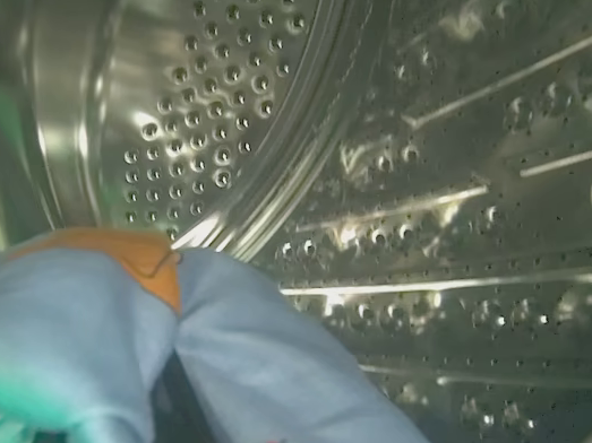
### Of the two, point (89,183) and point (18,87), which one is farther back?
point (89,183)

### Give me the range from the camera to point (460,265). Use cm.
28.7 cm

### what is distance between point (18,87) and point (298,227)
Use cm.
19.0 cm

